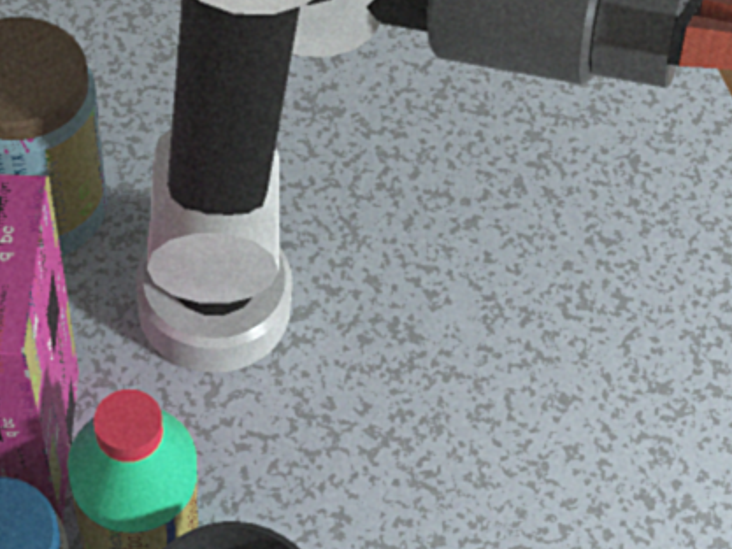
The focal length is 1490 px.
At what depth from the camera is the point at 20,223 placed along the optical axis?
65.4 cm

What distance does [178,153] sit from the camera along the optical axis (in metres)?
0.708

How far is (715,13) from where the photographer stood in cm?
73.7

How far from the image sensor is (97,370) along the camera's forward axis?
0.825m

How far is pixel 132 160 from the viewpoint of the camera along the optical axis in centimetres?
90.5

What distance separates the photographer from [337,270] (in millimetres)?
875

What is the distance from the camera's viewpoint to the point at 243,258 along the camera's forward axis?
0.744 m

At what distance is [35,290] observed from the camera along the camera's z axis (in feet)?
2.111

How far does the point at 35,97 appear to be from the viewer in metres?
0.764
